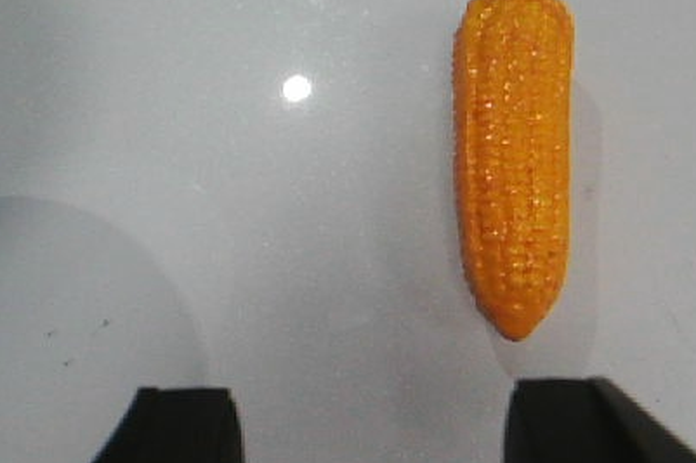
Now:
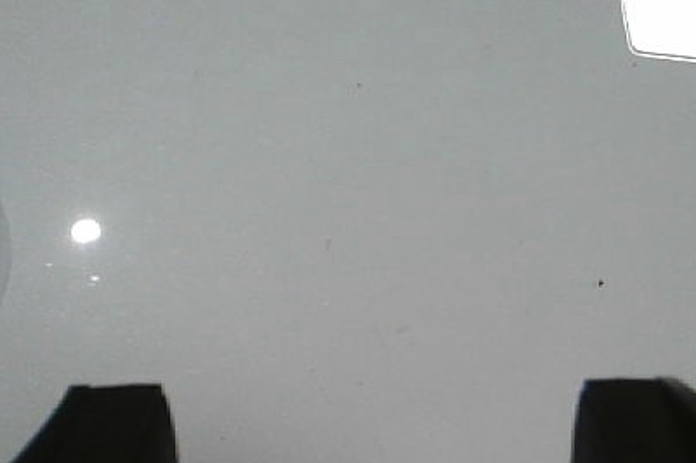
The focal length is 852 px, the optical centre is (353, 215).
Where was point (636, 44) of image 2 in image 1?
out of view
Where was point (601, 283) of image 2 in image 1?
out of view
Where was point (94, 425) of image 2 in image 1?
on the gripper
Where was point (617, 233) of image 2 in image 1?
out of view
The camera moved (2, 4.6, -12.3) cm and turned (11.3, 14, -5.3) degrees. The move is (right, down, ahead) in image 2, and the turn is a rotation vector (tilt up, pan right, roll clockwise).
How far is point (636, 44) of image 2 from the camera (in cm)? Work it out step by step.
Match in image 1: out of view, so can't triangulate
Depth ≈ 58.1 cm
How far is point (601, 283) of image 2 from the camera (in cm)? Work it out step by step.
Match in image 1: out of view, so can't triangulate
Depth ≈ 47.1 cm
